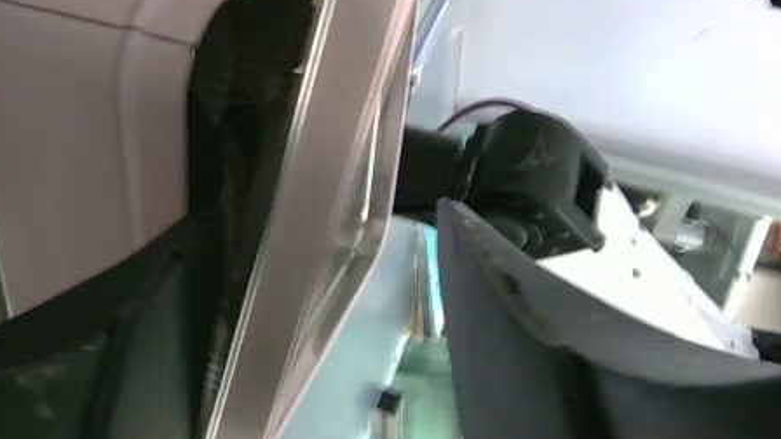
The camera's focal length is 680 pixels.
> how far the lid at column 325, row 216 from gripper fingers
~0.036 m.
